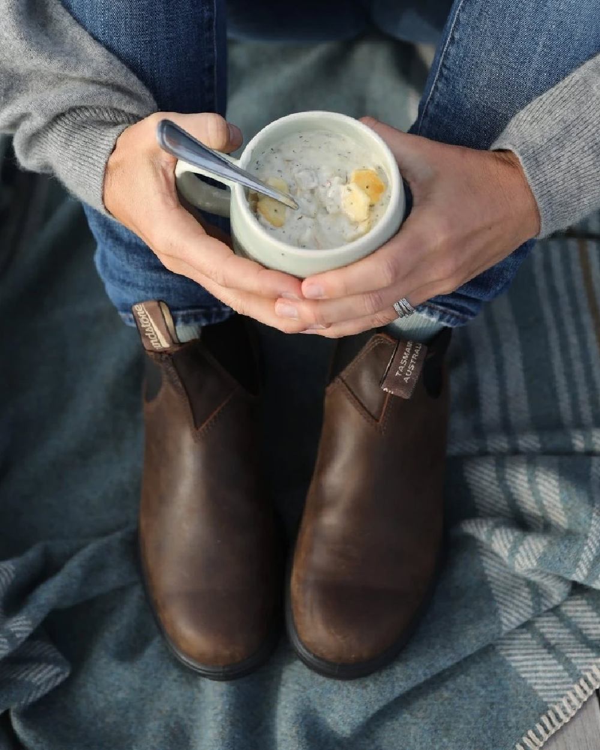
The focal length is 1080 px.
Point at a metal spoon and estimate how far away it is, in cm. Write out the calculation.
Location: (213, 161)
Edges: (156, 129), (297, 207)
Apparent size = √((297 − 156)² + (207 − 129)²) = 161 px
Real size ≈ 8.6 cm
Distance = focal length × real size / apparent size = 1080 × 8.6 / 161 = 57.7 cm
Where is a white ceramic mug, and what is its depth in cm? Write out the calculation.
Location: (264, 240)
Edges: (192, 204), (402, 191)
Apparent size = √((402 − 192)² + (204 − 191)²) = 210 px
Real size ≈ 11.9 cm
Distance = focal length × real size / apparent size = 1080 × 11.9 / 210 = 61.2 cm
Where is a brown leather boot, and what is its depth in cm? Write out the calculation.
Location: (204, 500)
Edges: (162, 305), (225, 677)
Apparent size = √((225 − 162)² + (677 − 305)²) = 377 px
Real size ≈ 30.1 cm
Distance = focal length × real size / apparent size = 1080 × 30.1 / 377 = 86.2 cm
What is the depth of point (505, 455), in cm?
94.5
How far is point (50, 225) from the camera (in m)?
1.060
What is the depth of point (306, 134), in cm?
62.6
